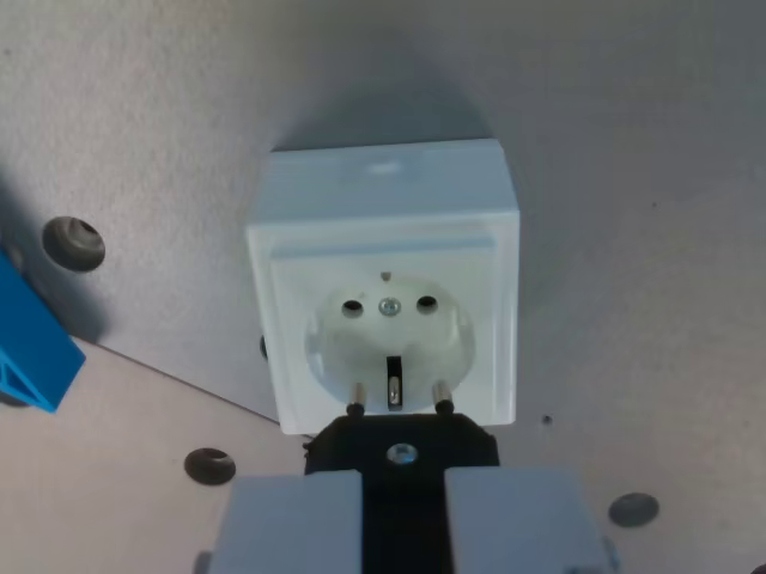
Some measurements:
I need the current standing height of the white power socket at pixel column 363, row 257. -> 4.9 cm
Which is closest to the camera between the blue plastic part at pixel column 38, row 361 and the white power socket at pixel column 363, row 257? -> The white power socket
